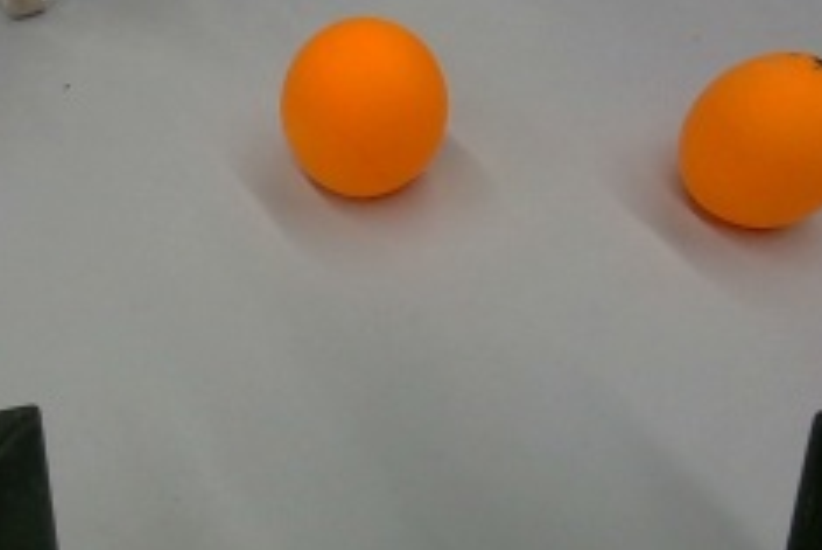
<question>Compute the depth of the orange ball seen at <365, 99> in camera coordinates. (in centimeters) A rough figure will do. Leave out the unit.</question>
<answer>17</answer>
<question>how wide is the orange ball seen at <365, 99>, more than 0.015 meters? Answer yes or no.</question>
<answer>yes</answer>
